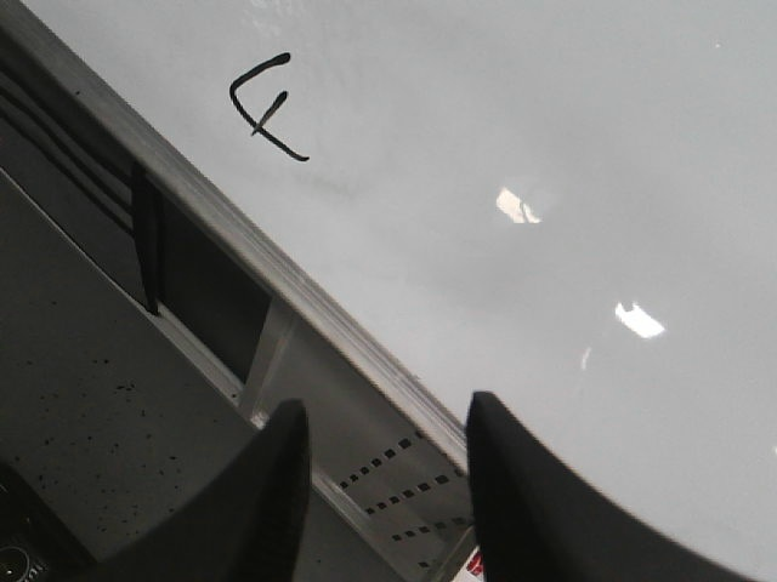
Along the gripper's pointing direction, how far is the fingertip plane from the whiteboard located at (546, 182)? 0.174m
